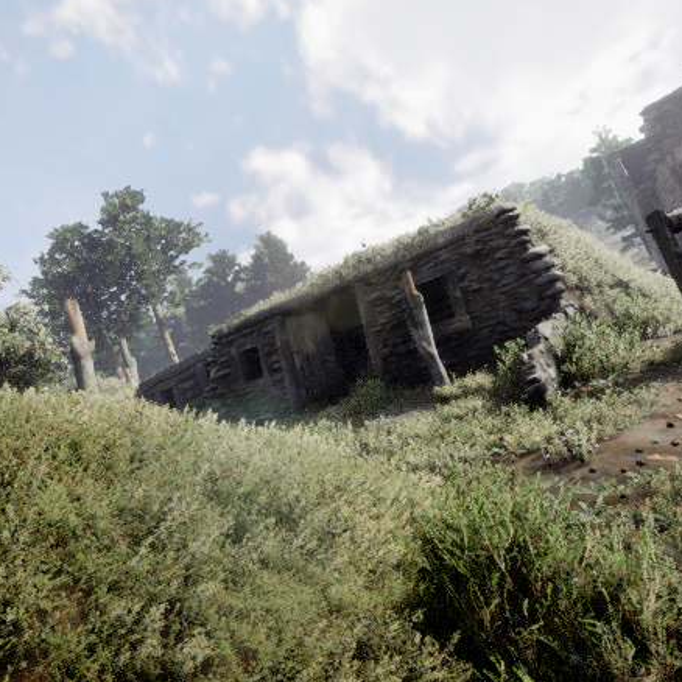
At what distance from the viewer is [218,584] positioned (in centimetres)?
210

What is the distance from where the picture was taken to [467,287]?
9.99 metres

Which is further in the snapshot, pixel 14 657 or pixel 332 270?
pixel 332 270

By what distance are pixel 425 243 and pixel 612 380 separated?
4837 mm

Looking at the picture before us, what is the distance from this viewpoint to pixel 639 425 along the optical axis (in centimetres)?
497

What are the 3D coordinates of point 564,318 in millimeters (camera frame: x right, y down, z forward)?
(3429, -327, 8179)

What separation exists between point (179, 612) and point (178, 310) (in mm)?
32758

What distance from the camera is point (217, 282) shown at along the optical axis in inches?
2008

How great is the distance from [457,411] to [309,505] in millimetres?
4574

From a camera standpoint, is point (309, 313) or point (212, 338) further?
point (212, 338)

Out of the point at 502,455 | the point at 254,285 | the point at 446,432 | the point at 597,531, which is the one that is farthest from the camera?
the point at 254,285

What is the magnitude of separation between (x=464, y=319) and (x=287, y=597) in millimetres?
8326

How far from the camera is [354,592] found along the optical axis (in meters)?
2.57

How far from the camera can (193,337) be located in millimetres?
52491

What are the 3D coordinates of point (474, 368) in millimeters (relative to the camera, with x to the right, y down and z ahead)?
(2521, 554, 9939)

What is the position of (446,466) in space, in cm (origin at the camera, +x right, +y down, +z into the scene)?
(108, 133, 532)

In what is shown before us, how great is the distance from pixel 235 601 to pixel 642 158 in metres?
38.8

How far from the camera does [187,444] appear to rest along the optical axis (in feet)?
9.24

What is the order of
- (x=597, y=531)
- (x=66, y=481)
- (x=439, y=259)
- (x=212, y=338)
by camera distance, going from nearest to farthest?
(x=66, y=481) < (x=597, y=531) < (x=439, y=259) < (x=212, y=338)

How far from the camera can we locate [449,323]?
10.1 m

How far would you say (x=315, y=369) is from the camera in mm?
12644

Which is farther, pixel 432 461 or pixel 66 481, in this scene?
pixel 432 461

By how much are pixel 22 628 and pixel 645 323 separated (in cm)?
1020
